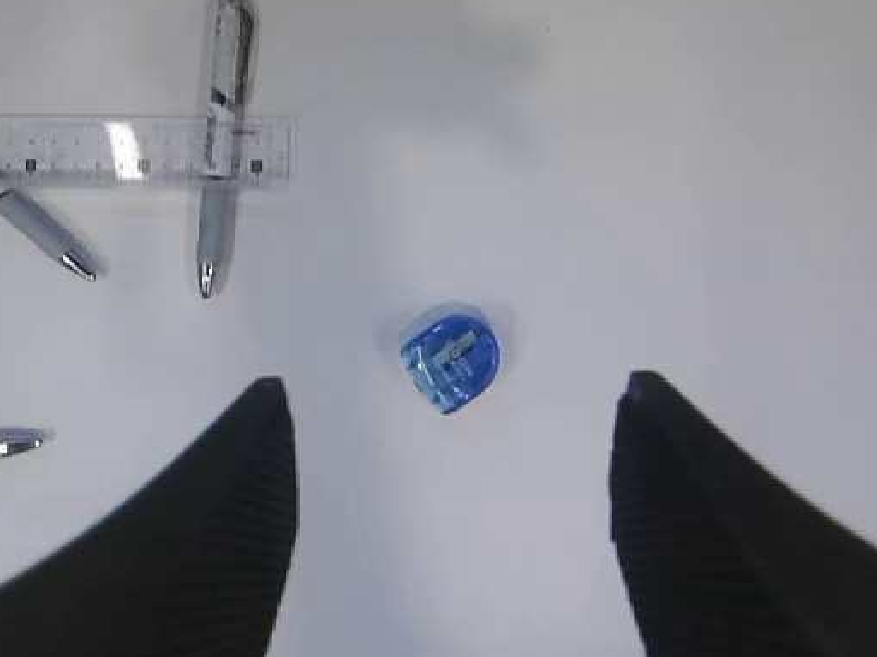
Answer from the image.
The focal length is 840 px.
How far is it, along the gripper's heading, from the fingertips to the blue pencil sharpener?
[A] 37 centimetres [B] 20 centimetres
B
